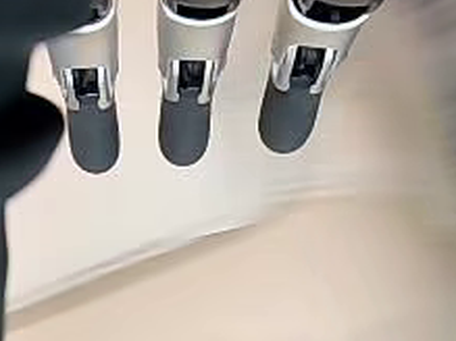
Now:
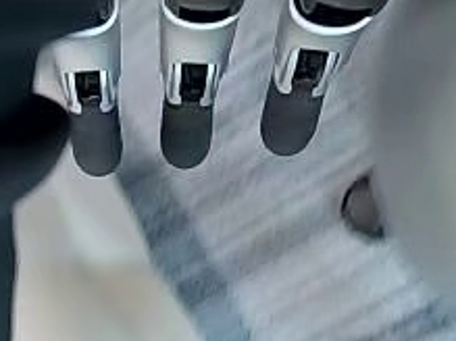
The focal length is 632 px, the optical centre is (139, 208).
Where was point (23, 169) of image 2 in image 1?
on the gripper
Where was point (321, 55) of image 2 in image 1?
on the gripper
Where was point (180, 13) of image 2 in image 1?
on the gripper
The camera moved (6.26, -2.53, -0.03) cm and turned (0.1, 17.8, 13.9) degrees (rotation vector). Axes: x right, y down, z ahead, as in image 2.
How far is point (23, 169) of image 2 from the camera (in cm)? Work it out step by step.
Same point in image 1: it moves with the camera, so can't triangulate
Depth ≈ 6.2 cm
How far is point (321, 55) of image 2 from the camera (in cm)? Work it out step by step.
Same point in image 1: it moves with the camera, so can't triangulate
Depth ≈ 14.5 cm
